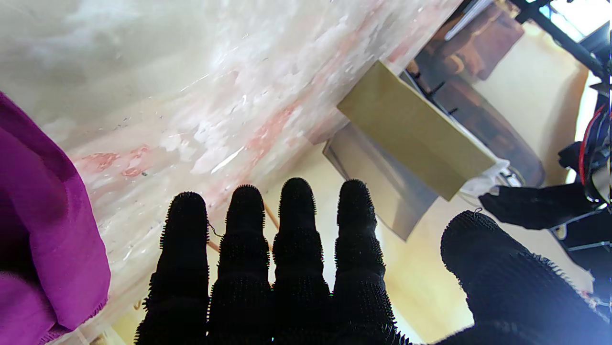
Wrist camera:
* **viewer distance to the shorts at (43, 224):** 10.6 cm
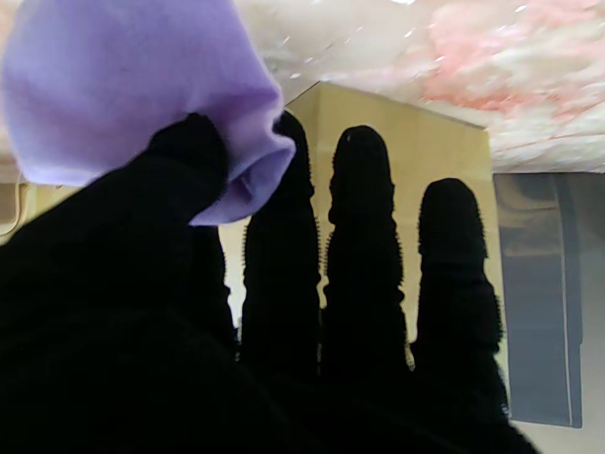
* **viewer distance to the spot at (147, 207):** 6.4 cm
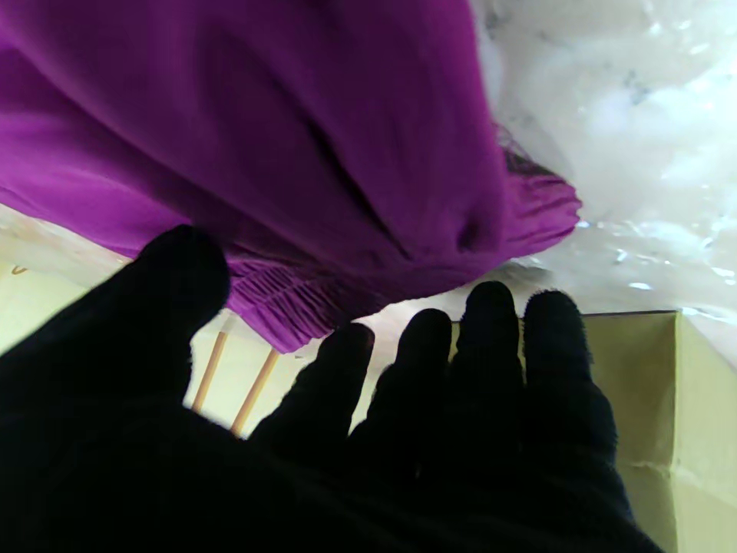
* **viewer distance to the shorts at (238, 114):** 8.7 cm
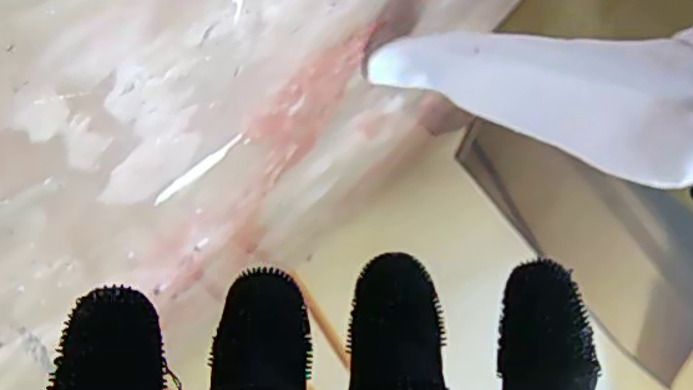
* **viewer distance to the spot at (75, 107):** 18.6 cm
